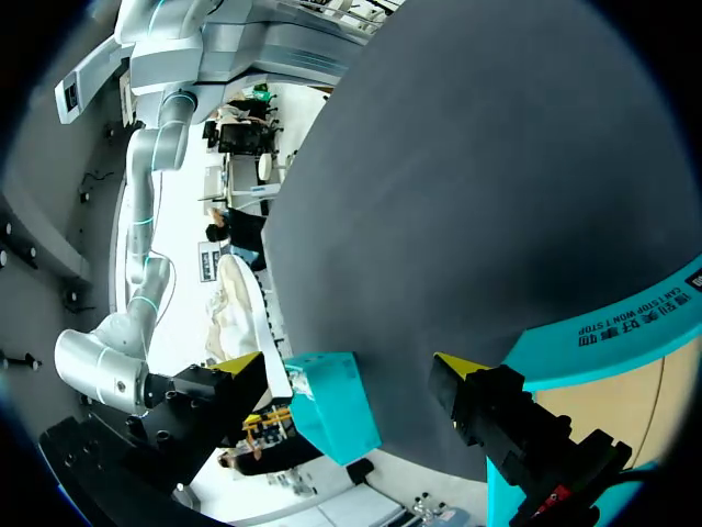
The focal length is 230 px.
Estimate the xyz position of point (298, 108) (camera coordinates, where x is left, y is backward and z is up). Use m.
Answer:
(0.659, -2.468, 2.115)

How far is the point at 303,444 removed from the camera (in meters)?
2.20

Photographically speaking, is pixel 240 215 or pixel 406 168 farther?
pixel 240 215

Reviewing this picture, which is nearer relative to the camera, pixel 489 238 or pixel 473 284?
pixel 489 238

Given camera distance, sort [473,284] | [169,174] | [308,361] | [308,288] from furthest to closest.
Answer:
[169,174] > [308,288] > [308,361] > [473,284]

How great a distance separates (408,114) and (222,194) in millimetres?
3647

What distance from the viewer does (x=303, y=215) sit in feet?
2.37

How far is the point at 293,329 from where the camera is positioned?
960mm

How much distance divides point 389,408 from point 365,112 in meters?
0.67

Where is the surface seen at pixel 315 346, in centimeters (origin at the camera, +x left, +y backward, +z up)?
(11.8, -78.1, -27.2)

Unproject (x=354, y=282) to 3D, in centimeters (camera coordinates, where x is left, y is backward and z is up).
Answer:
(-1.3, -53.1, -3.1)

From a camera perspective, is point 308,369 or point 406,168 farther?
point 308,369

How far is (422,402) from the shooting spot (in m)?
0.39

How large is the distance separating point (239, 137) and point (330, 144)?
3141mm

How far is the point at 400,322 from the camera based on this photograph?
420mm

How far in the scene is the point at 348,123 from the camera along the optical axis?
46.6 centimetres

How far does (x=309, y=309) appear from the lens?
774mm

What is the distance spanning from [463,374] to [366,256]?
0.40 m

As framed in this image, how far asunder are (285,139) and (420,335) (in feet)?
11.05

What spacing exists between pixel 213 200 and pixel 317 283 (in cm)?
321.5

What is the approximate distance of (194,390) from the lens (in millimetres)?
62

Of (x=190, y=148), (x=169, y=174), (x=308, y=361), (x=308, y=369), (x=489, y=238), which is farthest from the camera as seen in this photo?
(x=190, y=148)

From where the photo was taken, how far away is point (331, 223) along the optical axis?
58.1 cm
